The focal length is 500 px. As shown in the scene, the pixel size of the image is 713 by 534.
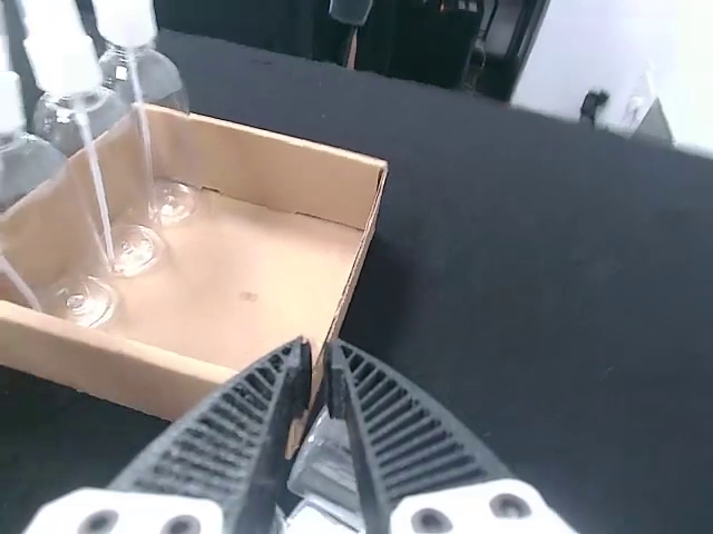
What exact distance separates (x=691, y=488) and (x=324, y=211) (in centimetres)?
22.6

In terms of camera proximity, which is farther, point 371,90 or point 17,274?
point 371,90

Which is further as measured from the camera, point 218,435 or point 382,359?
point 382,359

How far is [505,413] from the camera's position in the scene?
0.24 meters

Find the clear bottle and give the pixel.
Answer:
(324,462)

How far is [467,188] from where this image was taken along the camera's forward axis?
340 millimetres

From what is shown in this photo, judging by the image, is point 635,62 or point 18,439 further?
point 635,62

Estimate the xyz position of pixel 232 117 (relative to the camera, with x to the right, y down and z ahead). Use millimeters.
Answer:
(-85, -105, 369)

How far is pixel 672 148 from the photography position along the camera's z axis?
0.40 meters

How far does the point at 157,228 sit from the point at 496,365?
0.20 m

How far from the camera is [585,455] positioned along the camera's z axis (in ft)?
0.74

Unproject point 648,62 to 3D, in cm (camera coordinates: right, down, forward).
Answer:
(62.6, -41.6, 105.7)

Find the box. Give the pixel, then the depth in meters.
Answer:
(113,355), 0.185 meters

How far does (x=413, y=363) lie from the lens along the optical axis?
0.25 meters

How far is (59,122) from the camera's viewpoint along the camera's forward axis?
0.20 metres

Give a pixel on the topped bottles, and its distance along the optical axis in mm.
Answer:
[113, 67], 227 mm

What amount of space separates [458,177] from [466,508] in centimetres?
29.3

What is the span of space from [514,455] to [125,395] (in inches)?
6.66

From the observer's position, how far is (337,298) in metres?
0.27

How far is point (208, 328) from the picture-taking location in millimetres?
253
